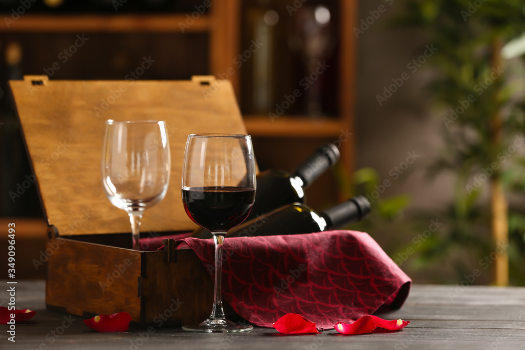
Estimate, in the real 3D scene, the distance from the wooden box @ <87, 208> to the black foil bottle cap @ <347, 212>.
30.4 cm
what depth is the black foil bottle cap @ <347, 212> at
106.1 cm
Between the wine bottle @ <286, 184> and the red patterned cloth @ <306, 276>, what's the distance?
15.5 cm
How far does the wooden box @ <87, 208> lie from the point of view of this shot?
107.1 cm
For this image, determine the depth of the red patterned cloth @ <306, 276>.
98.0 cm
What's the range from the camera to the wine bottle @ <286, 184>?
109.9 cm
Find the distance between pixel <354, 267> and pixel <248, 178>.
17.3 cm
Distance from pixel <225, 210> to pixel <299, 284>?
13.3 cm
